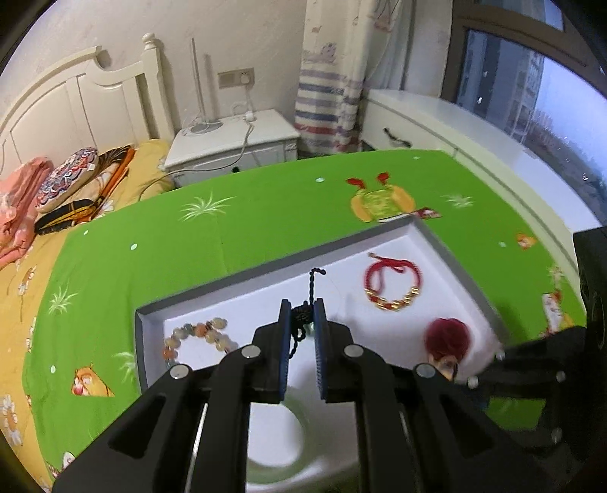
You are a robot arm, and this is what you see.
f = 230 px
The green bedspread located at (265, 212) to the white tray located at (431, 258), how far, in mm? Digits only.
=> 201
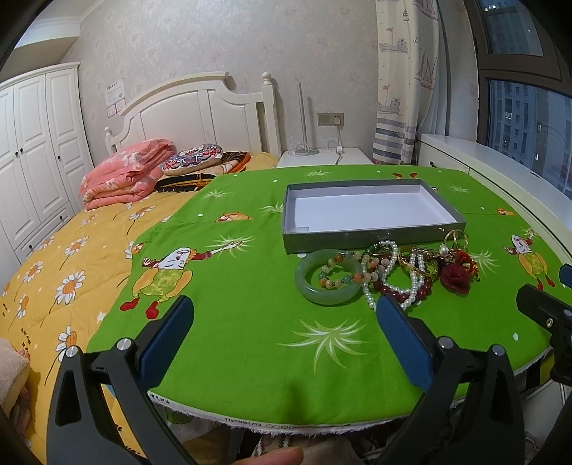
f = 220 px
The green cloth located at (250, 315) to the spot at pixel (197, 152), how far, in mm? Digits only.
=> 1143
